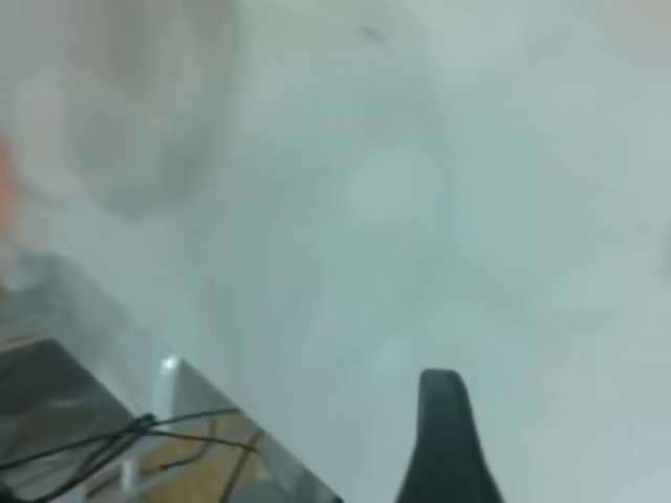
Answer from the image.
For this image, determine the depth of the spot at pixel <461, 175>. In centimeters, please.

27.0 centimeters, roughly.

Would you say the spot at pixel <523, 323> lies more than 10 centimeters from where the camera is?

Yes.

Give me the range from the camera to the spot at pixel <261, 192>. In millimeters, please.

353 millimeters, roughly.

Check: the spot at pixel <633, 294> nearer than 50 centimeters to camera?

Yes.

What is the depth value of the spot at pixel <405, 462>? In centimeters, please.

32.1 centimeters or so.

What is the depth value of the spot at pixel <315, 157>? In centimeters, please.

The depth is 32.3 centimeters.

